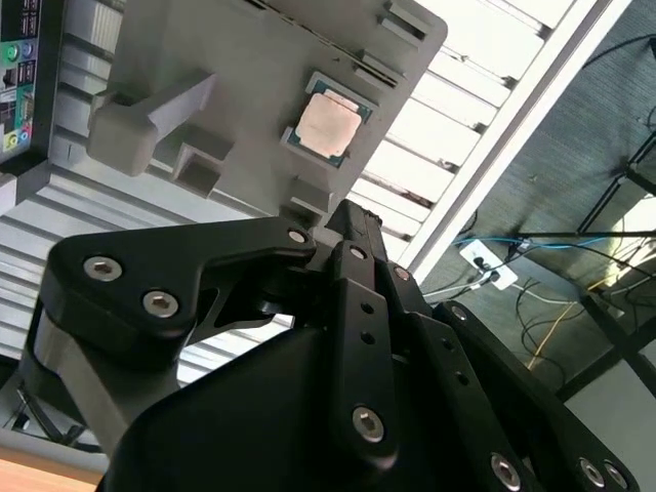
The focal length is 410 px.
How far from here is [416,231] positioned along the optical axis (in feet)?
1.296

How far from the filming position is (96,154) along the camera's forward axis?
0.208m

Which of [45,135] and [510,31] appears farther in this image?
[45,135]

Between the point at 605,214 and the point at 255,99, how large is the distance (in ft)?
4.333

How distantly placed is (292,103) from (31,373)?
28.3 cm

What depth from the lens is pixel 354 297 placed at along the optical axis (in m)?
0.097

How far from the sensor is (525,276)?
1.398 m

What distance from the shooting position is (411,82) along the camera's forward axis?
0.314 m

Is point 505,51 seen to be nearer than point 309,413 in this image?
No

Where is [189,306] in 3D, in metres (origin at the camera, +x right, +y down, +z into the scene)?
(-0.026, 0.012, 0.076)

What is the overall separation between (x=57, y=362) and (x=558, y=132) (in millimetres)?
1334

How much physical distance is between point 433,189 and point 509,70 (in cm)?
11.2

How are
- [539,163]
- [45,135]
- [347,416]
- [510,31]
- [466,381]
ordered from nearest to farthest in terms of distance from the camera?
[347,416]
[466,381]
[510,31]
[45,135]
[539,163]

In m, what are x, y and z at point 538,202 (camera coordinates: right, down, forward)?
(0.665, -0.127, 1.266)

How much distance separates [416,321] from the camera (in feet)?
0.337

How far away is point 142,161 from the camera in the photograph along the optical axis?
0.701 feet

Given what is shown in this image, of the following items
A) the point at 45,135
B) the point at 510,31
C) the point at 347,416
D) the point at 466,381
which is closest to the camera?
the point at 347,416

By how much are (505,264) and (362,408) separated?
1.399 m

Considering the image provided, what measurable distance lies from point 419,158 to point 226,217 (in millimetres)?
189

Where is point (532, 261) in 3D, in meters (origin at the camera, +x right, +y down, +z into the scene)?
(0.679, 0.062, 1.331)

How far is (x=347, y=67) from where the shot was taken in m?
0.310

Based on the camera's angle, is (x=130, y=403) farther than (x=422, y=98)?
No

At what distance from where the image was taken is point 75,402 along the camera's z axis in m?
0.074
